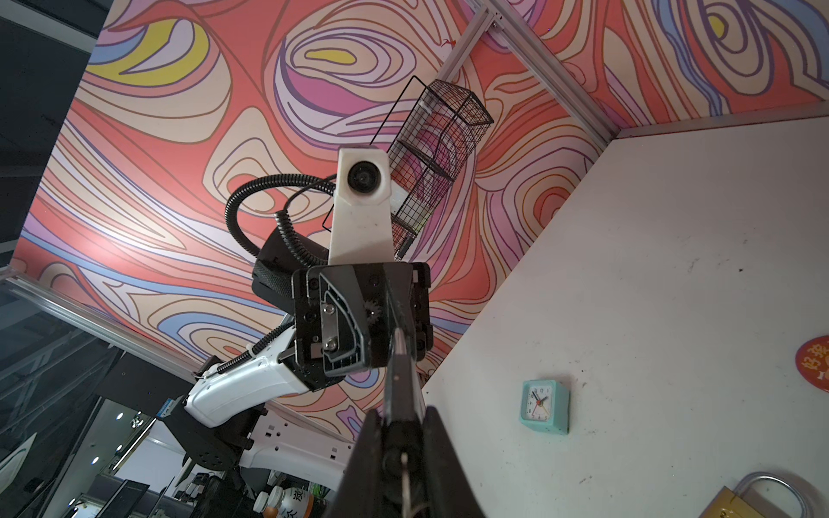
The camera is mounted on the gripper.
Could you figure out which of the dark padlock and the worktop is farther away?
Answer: The worktop
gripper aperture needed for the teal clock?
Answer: Around 64 mm
